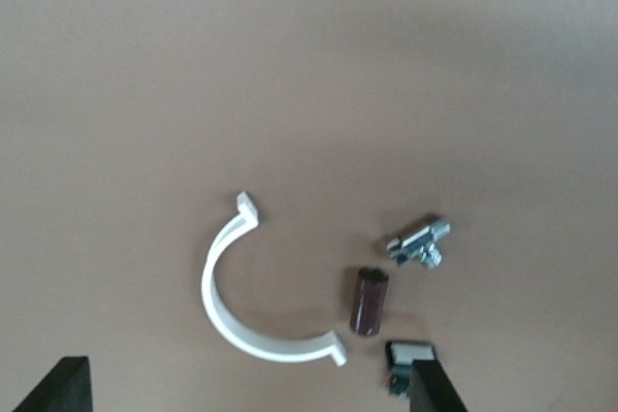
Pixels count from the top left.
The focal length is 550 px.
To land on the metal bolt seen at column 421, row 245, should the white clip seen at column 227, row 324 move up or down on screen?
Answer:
up
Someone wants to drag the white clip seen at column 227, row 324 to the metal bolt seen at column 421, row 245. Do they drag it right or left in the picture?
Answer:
right
